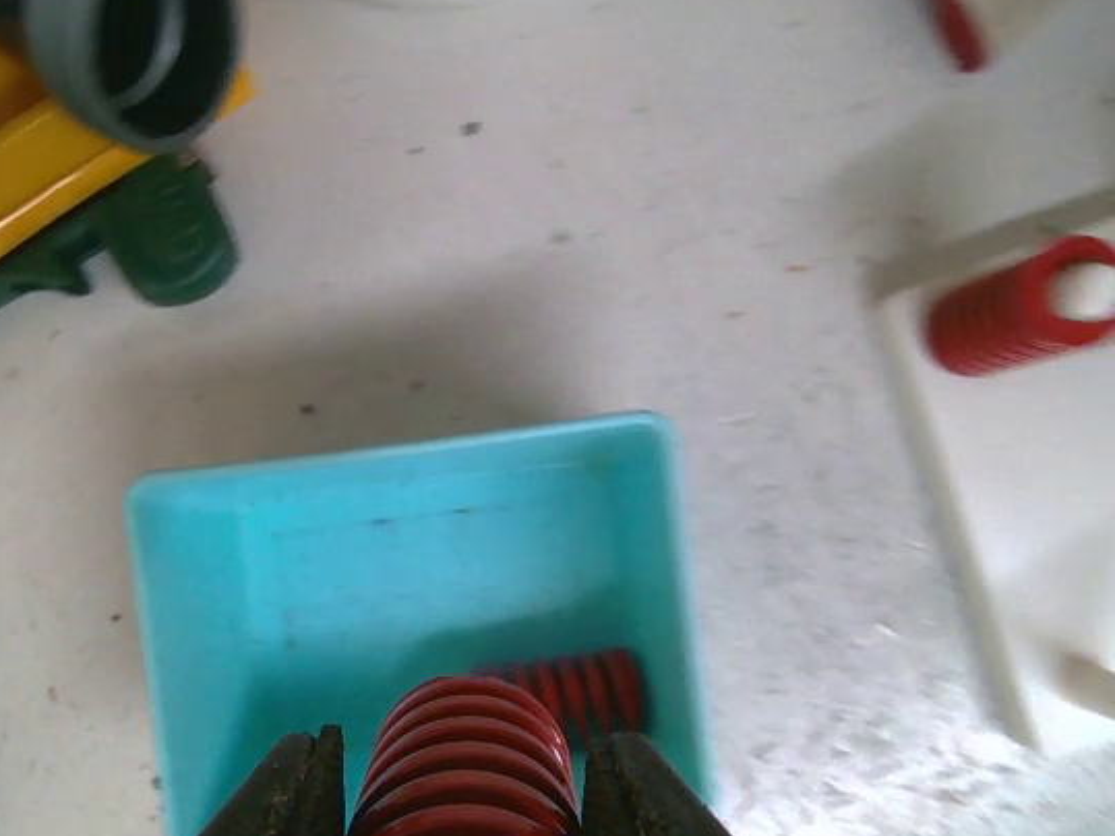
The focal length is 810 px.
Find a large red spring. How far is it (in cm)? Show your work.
Position in the image: (998, 321)
Edge pixels: (1007, 269), (1047, 354)
Size in pixels = √((1047 − 1007)² + (354 − 269)²) = 94 px
True size ≈ 2.5 cm
Depth = focal length × true size / size in pixels = 810 × 2.5 / 94 = 21.5 cm
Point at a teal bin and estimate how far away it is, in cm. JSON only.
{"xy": [317, 584], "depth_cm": 27.7}
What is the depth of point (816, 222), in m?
0.274
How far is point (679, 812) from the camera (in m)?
0.069
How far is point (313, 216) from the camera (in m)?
0.279
